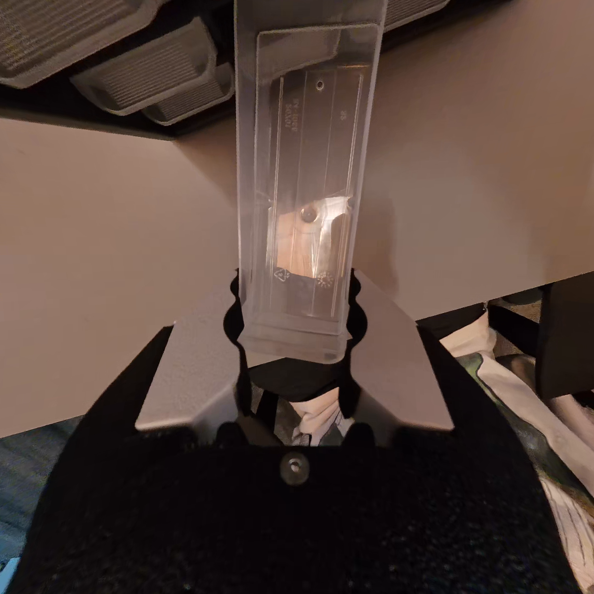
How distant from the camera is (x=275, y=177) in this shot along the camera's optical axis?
0.128m

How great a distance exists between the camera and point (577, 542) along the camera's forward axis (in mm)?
222

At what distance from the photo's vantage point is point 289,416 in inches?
19.00

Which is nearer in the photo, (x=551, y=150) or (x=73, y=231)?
(x=551, y=150)

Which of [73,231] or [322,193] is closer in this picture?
[322,193]

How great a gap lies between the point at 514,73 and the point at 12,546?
4.381m

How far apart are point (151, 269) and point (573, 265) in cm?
42.2

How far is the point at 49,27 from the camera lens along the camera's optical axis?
0.060m

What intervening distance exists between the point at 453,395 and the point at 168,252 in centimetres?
24.8

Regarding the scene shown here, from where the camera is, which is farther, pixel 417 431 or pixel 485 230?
pixel 485 230

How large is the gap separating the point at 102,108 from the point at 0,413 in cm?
47.2

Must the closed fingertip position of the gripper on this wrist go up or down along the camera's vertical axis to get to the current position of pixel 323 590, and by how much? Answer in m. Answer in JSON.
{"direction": "down", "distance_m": 0.058}

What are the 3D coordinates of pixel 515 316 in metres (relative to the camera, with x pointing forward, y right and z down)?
(0.487, 0.427, 0.038)

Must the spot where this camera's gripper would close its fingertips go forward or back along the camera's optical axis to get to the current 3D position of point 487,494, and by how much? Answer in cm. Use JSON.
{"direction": "back", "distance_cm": 10.3}

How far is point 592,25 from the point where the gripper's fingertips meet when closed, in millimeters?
258

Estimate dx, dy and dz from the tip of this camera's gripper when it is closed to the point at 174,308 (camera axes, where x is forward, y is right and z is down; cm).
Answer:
(11.6, -13.2, 2.7)

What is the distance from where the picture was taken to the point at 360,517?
4.3cm

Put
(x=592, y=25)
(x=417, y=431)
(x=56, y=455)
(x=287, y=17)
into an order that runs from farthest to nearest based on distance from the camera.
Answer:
(x=56, y=455) → (x=592, y=25) → (x=287, y=17) → (x=417, y=431)

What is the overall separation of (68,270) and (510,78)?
0.405 metres

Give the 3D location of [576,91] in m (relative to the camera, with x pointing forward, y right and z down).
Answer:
(0.183, 0.204, -0.151)

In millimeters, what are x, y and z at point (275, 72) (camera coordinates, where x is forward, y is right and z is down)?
(113, -10, -102)

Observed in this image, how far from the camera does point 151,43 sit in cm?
9.0

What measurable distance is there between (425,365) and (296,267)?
3.31 inches

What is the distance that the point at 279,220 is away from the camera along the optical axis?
0.438ft

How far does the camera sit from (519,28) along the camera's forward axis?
6.54 inches

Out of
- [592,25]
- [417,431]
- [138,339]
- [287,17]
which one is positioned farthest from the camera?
[138,339]

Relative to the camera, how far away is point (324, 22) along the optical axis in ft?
0.332
